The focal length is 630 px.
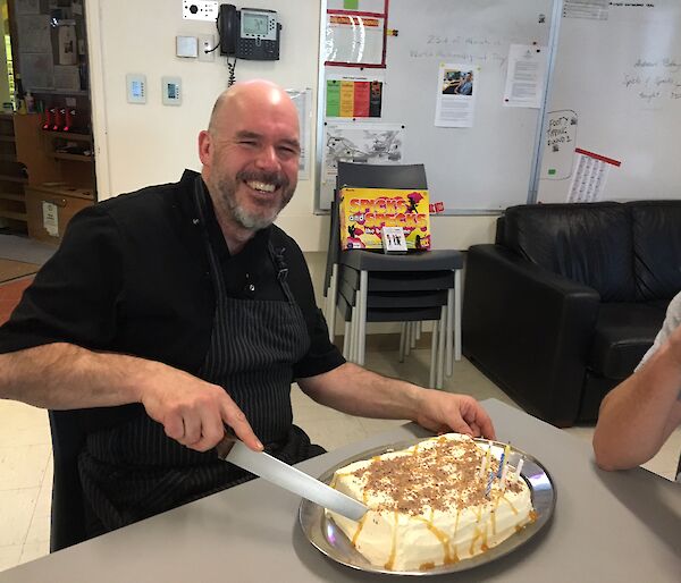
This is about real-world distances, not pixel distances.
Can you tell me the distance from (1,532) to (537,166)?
287 centimetres

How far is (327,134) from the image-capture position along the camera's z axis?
10.0 feet

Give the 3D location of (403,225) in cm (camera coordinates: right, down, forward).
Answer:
(29, -31, 291)

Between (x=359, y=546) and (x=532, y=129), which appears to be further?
(x=532, y=129)

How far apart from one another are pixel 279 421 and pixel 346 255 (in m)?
1.64

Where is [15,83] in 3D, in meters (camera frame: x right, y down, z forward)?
(-2.82, -1.81, 5.46)

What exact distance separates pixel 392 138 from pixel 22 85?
3875 millimetres

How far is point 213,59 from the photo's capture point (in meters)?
2.85

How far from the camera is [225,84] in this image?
290cm

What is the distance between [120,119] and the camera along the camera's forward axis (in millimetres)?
2838

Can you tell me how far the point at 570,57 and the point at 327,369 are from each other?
261 centimetres

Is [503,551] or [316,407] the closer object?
[503,551]

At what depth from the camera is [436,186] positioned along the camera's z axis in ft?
10.7

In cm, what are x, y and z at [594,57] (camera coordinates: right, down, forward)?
(130, -120, 323)

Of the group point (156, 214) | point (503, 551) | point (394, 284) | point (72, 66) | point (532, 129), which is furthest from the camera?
point (72, 66)

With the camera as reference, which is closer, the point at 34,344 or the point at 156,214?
the point at 34,344

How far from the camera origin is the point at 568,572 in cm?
76

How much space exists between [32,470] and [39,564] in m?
1.71

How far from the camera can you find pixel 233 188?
125 centimetres

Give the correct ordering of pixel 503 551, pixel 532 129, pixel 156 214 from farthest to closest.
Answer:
pixel 532 129
pixel 156 214
pixel 503 551

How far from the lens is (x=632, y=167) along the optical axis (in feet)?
11.3

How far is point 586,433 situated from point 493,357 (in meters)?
0.62

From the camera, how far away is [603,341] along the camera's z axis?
253 cm
